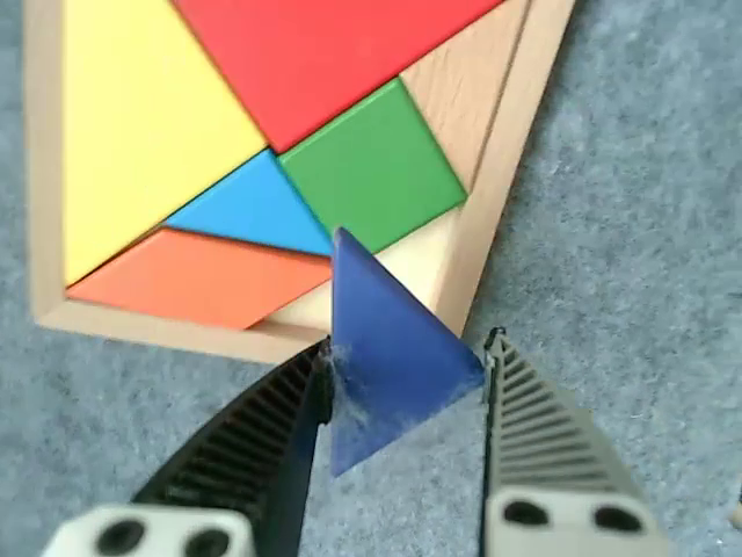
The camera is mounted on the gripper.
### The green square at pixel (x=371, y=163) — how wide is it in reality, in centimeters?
4

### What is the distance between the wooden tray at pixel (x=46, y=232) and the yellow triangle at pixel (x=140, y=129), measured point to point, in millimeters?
39

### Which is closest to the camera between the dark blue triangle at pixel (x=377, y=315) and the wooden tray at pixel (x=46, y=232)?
dark blue triangle

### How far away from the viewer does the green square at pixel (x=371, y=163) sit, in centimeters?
13

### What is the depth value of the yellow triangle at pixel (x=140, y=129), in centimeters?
13

